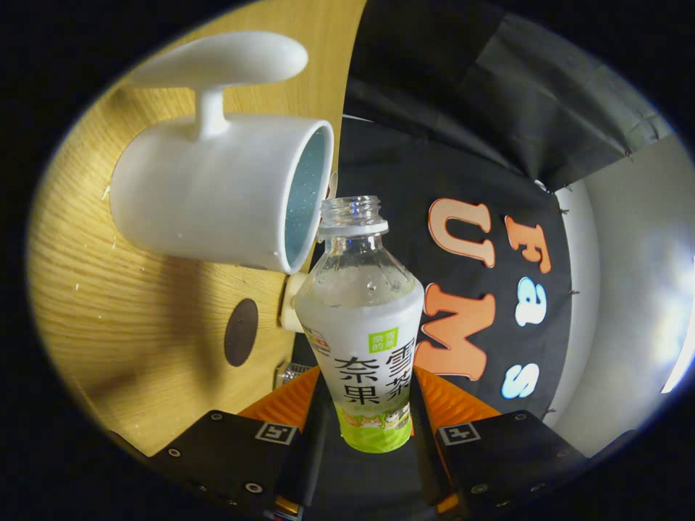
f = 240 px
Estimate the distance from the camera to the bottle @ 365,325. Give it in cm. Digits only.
7.9

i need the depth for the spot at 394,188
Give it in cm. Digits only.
89.5

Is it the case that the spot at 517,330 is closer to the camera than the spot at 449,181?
yes

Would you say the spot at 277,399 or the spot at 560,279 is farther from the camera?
spot at 560,279

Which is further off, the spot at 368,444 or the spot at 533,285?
spot at 533,285

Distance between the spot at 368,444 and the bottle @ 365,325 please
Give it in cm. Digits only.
12.1

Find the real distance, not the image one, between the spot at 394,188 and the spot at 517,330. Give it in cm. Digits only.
86.6

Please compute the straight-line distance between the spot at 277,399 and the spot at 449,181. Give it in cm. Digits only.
111.6

